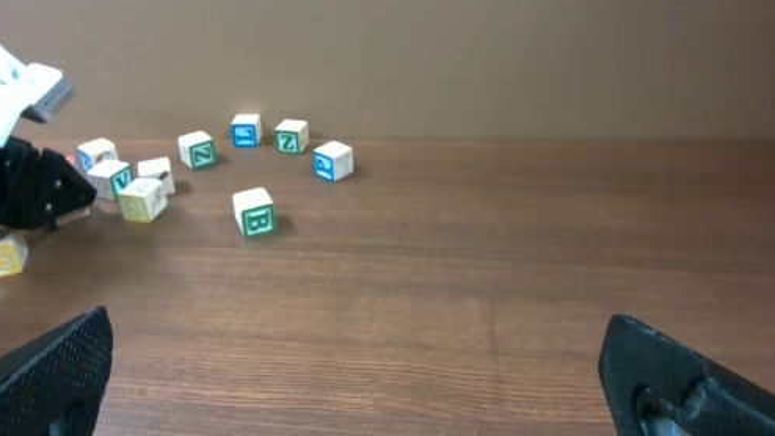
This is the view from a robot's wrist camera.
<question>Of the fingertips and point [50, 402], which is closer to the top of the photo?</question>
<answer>the fingertips</answer>
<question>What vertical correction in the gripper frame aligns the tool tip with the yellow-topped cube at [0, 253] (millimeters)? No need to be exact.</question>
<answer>down 167 millimeters</answer>
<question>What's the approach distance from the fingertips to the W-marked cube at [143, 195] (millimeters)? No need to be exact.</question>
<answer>~332 millimeters</answer>
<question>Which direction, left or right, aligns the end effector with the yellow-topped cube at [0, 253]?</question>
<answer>left</answer>
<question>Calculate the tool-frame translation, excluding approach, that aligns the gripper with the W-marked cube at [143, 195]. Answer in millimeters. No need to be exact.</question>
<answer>left 196 millimeters and down 157 millimeters</answer>
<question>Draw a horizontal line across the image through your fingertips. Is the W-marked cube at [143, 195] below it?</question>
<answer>no</answer>
